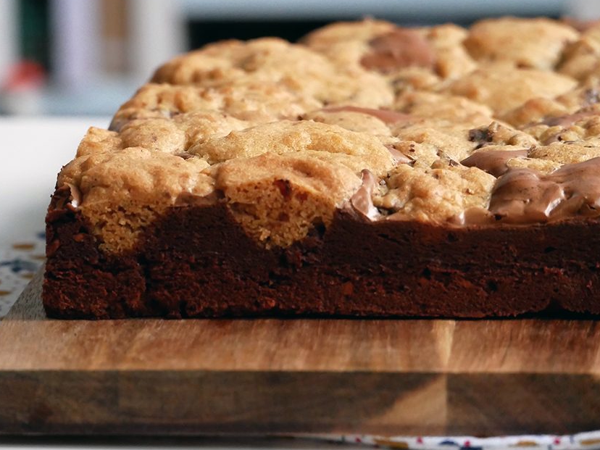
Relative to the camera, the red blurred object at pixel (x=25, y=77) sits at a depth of 1.7 m.
